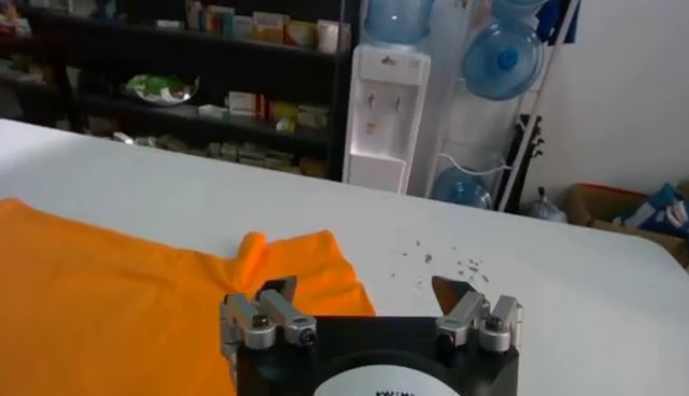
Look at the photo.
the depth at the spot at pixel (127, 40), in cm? 190.5 cm
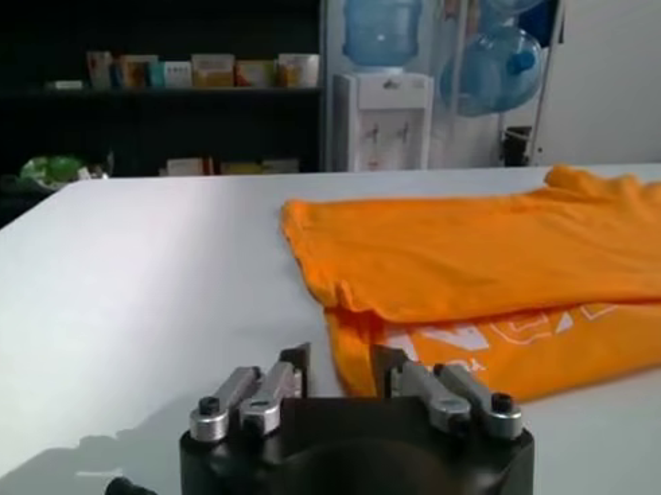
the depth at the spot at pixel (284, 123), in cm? 180.3 cm
